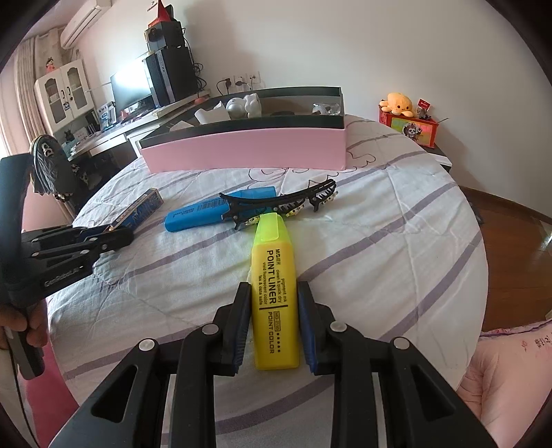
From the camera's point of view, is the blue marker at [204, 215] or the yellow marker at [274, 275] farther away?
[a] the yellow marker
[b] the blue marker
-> [b]
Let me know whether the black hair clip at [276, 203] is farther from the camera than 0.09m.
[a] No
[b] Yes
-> [b]
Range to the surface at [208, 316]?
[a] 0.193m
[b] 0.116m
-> [b]
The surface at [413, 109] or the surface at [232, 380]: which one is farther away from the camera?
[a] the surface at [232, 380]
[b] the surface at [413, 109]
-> [b]
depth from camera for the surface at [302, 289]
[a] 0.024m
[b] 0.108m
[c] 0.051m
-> [b]
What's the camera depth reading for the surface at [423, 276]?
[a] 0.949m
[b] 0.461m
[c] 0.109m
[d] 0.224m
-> [c]
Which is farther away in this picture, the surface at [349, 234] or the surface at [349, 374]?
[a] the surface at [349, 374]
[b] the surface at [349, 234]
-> [b]
